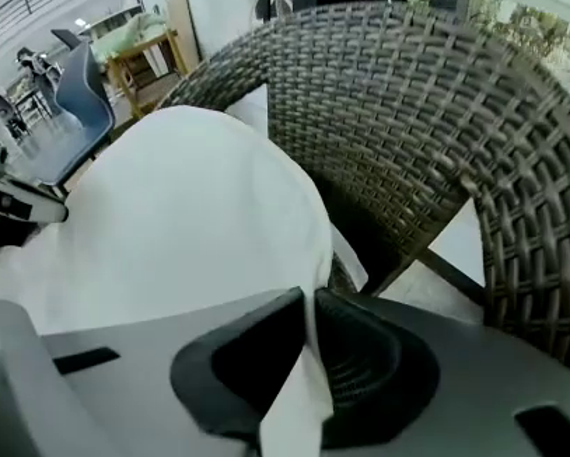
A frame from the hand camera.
farther item, the point at (x=213, y=41) vs the point at (x=164, y=82):
point at (x=164, y=82)
depth at the point at (x=223, y=51) (millimetres):
229
line length the point at (x=213, y=41) to the point at (x=223, y=51) (millimetres):
894
the point at (x=220, y=44) z-depth (millimetres):
759
camera-to-point at (x=269, y=30) distance (millimetres):
187
depth at the point at (x=467, y=269) (millimetres):
494
